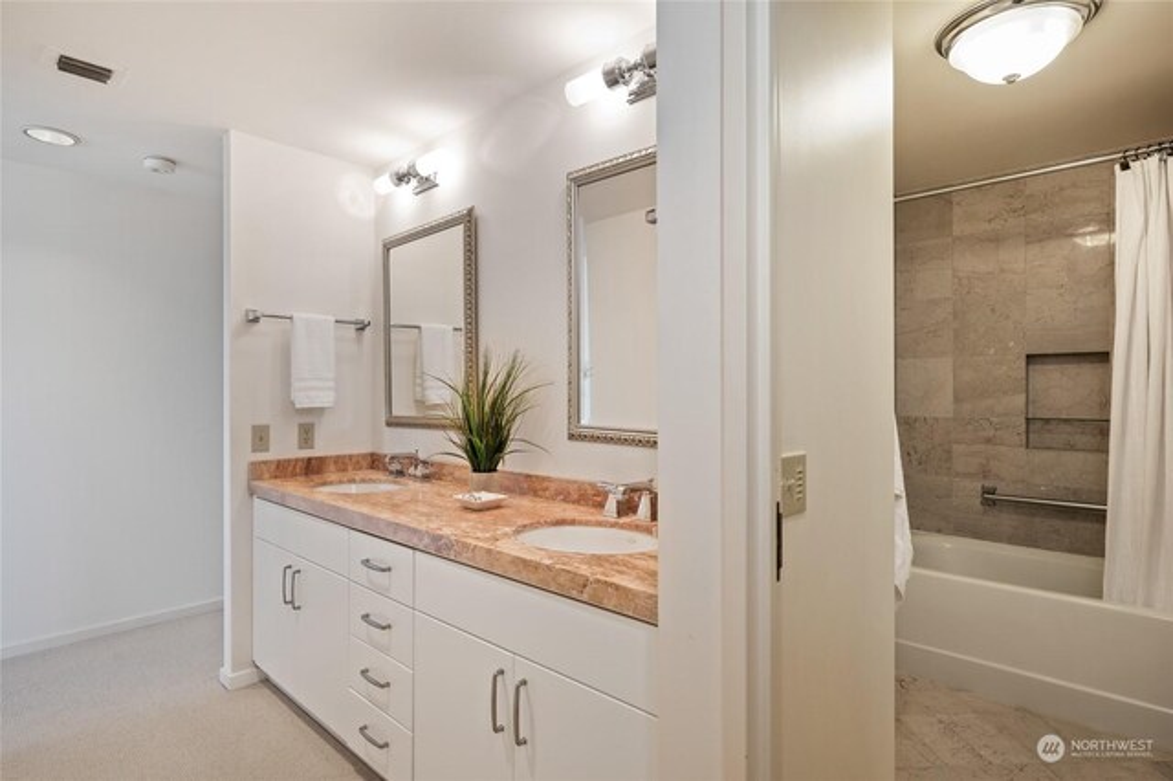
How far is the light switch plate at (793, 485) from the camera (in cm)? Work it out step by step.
Opposite edges: (793, 453), (793, 516)
Physical span ≈ 10.6 cm
Apparent span = 516 - 453 = 63 px
Focal length ≈ 600 px
Distance from the camera = focal length × physical span / apparent span = 600 × 10.6 / 63 = 101.0 cm
